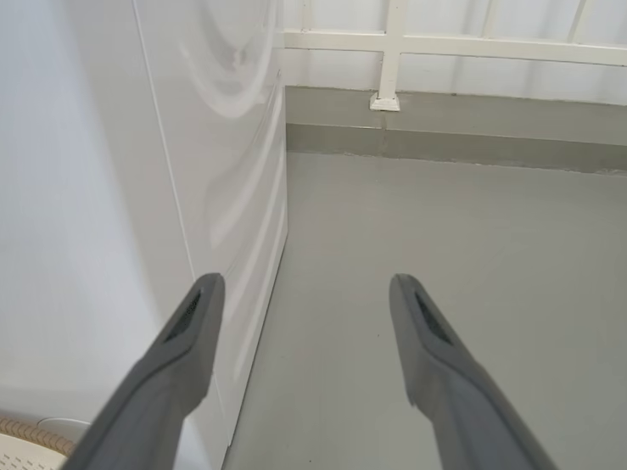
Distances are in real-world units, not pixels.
From the point at [24, 176], how far is the point at [360, 422]?
About 445 mm.
From the point at [273, 388], how far is the point at [400, 115]?
About 811 mm.
From the point at [2, 175], how far is the point at [462, 2]?
About 1132 mm.
Looking at this photo, is the point at [482, 81] or the point at [360, 422] farther from where the picture was taken?
The point at [482, 81] sits farther back.
i need the depth for the point at [400, 115]
About 1101 mm from the camera.
From where the camera sits, does the point at [273, 388] lie nearer than the point at [462, 2]? Write 1 for yes and 0 for no.
1
What's the distance to the point at [24, 176] from the camera position?
The depth is 192 mm.
